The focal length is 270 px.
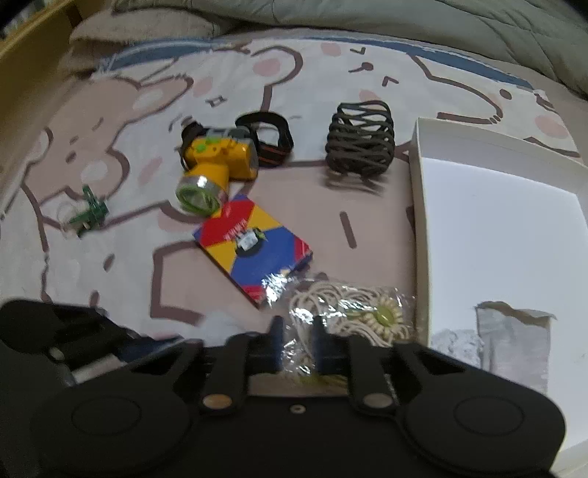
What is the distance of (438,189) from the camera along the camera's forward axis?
0.24m

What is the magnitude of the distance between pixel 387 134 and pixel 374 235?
0.10 metres

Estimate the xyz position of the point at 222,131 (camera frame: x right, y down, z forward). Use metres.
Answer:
(-0.076, -0.121, 0.242)

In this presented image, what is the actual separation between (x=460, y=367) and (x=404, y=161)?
0.24 m

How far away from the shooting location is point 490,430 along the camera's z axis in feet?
0.12

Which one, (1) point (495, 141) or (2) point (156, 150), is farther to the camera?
(2) point (156, 150)

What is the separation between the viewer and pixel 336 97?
307 millimetres

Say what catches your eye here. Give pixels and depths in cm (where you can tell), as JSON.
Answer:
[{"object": "small green clip", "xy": [90, 215], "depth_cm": 24.9}, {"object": "grey duvet", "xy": [367, 14]}, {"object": "yellow headlamp", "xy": [217, 157], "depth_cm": 23.2}, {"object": "red-yellow-blue card pack", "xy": [254, 250], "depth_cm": 21.5}, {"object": "grey packet", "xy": [515, 342], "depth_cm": 15.8}, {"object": "dark wire holder", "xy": [360, 143]}]

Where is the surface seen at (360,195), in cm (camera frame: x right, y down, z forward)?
(5.6, -5.5, 24.6)

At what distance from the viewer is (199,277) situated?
22.4 centimetres

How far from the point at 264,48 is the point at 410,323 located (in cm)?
44.6

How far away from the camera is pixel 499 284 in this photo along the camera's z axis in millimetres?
195

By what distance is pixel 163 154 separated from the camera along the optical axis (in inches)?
11.90

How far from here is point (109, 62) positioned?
413 millimetres

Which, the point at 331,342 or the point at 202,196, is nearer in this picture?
the point at 331,342

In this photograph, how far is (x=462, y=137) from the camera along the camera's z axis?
0.738ft

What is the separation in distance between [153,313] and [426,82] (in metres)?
0.44

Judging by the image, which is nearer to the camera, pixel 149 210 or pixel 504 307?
pixel 504 307
